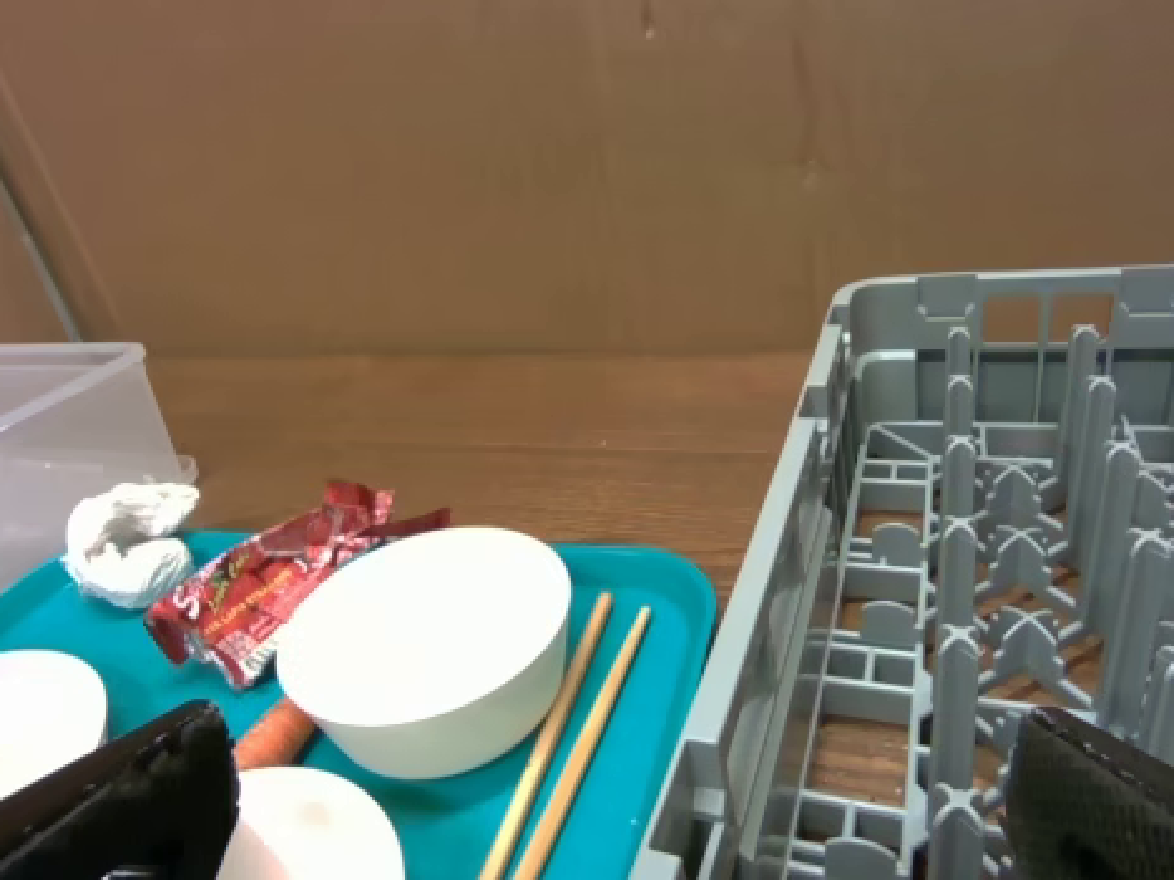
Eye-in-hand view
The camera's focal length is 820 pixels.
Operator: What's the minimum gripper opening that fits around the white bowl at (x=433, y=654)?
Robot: 4.5 inches
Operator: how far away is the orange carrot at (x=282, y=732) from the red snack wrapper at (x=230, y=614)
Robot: 3.9 inches
